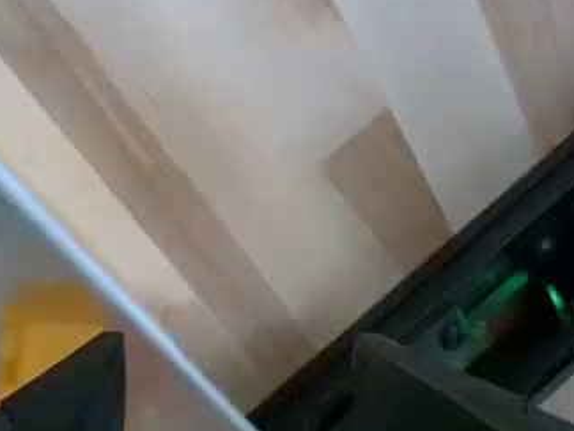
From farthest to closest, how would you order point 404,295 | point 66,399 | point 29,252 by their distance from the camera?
point 404,295
point 29,252
point 66,399

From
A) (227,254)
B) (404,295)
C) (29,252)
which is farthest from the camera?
(404,295)

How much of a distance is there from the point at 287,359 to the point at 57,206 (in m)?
0.096

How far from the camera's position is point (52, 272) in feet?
0.515

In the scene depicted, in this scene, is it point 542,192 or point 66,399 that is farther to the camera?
point 542,192

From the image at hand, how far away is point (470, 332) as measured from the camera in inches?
8.20

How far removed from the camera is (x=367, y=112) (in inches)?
7.59

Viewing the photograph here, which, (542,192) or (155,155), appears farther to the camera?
(542,192)

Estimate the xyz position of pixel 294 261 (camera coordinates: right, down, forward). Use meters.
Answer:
(0.002, 0.015, 0.194)

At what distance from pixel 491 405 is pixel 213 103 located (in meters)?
0.117

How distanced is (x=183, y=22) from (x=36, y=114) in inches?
1.86

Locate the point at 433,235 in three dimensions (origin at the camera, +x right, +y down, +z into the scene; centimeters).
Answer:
(5.1, 0.7, 21.7)

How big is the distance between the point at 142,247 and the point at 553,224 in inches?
5.44

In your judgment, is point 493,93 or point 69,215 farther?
point 493,93

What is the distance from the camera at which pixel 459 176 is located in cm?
21.6

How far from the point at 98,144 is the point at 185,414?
0.297 ft

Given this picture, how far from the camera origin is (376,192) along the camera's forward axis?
0.202m

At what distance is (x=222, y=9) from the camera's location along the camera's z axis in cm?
16.4

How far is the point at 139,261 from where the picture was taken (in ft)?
0.557

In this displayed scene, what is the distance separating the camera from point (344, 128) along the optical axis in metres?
0.190

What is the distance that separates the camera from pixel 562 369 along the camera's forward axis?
23.1 cm

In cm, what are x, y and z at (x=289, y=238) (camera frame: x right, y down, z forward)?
(0.0, 0.8, 19.1)
